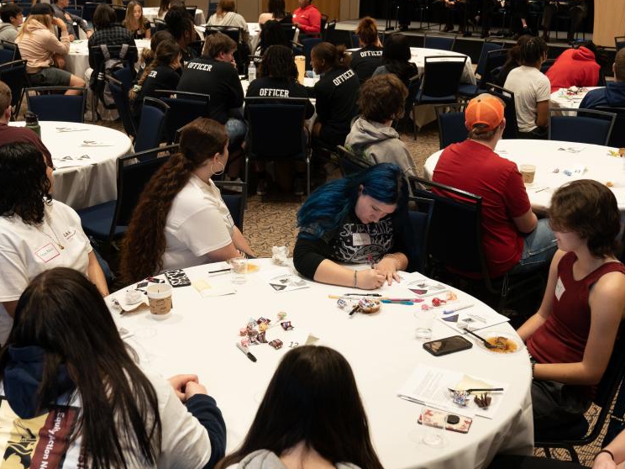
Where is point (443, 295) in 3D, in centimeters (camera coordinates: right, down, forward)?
(53, 24, 307)

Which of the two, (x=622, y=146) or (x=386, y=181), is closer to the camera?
(x=386, y=181)

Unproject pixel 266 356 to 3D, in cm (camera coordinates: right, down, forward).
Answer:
(-15, 41, 259)

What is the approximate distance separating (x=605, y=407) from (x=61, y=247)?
2302 millimetres

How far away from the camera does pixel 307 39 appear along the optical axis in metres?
10.4

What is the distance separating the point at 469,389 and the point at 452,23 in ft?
45.9

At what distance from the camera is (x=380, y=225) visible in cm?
336

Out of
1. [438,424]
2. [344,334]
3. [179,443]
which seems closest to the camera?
[179,443]

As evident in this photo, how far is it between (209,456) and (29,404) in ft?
1.54

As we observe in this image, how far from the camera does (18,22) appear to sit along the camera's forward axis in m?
9.84

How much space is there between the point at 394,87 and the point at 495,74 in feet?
13.5

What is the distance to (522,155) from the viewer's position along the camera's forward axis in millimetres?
5193

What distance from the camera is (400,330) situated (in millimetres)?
2786

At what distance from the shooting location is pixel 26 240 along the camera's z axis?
316 centimetres

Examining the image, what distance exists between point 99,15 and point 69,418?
7.82 metres

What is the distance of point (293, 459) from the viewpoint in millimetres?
1629

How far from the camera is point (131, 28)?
1038 cm

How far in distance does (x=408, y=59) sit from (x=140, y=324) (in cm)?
516

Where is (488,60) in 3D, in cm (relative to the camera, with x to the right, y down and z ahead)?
(210, -207, 902)

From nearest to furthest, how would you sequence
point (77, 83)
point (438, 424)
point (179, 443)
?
point (179, 443)
point (438, 424)
point (77, 83)

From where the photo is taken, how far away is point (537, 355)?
2.98 m

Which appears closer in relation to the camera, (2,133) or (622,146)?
(2,133)
